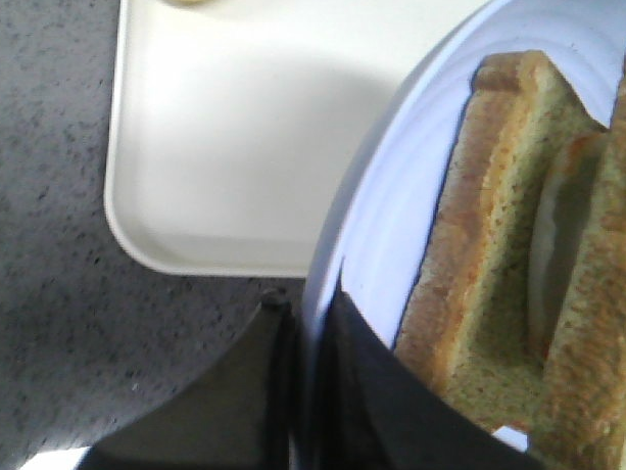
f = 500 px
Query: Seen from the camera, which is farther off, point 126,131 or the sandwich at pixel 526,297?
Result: point 126,131
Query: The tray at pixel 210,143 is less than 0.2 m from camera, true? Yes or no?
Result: no
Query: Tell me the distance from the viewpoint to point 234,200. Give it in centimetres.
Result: approximately 26.1 cm
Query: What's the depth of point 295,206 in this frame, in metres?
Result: approximately 0.279 m
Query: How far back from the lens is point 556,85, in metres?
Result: approximately 0.158 m
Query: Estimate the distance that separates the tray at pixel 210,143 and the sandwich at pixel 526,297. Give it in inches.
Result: approximately 6.7 in
